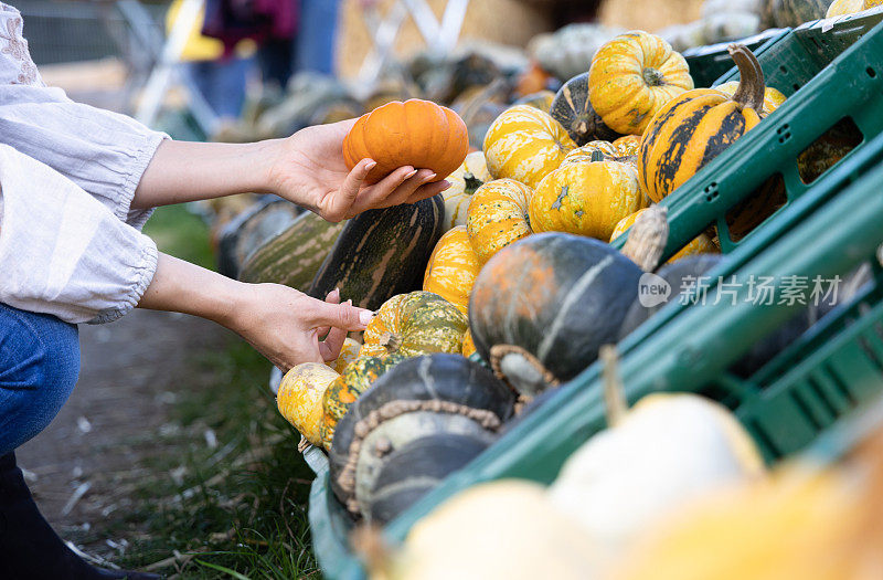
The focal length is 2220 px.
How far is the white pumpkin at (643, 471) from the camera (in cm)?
101.1
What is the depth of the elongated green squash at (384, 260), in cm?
180.6
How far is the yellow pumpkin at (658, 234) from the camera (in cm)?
155.7
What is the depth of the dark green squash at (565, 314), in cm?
144.6
